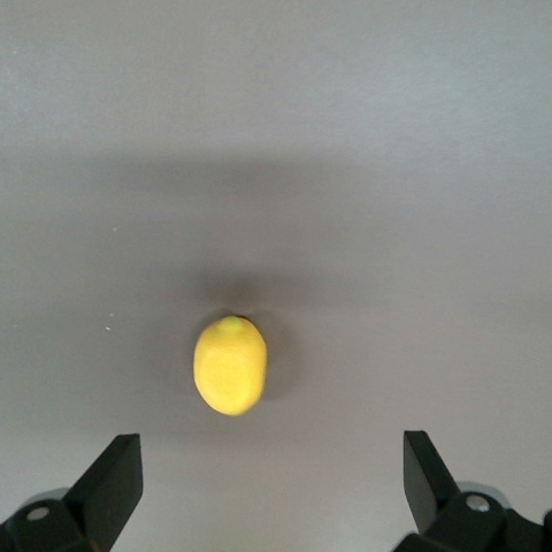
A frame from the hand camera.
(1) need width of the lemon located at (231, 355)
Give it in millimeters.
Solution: approximately 60mm
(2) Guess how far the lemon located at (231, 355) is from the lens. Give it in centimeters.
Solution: approximately 36.7cm
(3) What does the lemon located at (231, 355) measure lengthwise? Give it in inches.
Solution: approximately 3.3in
